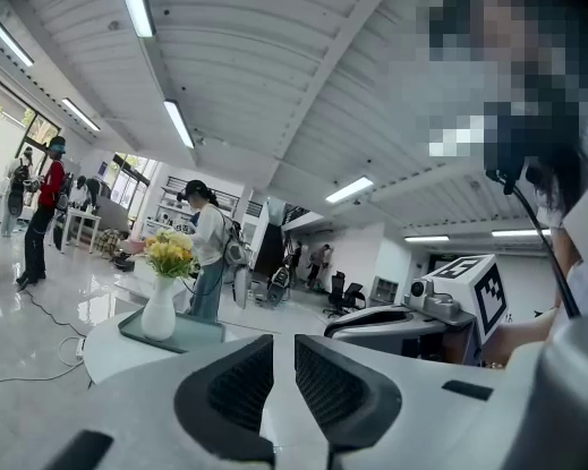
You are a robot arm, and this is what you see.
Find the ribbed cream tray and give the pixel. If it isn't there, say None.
None
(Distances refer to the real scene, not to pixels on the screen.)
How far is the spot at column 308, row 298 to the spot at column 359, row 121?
4.22 m
